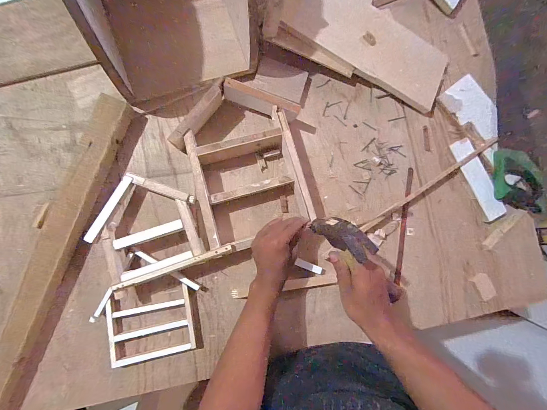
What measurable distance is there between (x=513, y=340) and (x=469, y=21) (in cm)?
117.7

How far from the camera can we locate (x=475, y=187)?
64.0 cm

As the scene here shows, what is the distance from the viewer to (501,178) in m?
0.639

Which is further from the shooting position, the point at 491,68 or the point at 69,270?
the point at 491,68

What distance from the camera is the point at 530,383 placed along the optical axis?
998 mm

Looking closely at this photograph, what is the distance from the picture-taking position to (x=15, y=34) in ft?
1.910

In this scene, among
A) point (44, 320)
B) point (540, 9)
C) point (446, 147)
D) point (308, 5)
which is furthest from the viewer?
point (540, 9)

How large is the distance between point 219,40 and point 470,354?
1.414 metres

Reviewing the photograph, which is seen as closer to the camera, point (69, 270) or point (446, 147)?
point (69, 270)

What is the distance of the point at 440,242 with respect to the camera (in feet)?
2.054

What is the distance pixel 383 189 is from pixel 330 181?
13.2 centimetres

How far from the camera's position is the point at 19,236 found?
20.82 inches

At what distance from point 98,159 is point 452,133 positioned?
0.809 metres

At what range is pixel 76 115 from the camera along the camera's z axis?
0.567 metres

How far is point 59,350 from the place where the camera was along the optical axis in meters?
0.499

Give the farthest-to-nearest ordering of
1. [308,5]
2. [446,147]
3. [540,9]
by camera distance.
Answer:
[540,9], [446,147], [308,5]

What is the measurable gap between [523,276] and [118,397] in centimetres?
94.3

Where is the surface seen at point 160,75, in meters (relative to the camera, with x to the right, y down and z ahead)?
(-0.248, -0.284, 0.575)

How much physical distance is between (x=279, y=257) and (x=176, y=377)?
12.88 inches

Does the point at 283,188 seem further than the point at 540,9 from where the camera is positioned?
No

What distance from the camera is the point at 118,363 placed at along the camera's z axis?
1.604 feet

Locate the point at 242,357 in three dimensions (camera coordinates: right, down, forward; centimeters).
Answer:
(-4.7, 23.5, 40.4)

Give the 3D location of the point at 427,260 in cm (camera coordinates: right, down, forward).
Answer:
(36.4, 13.0, 61.8)
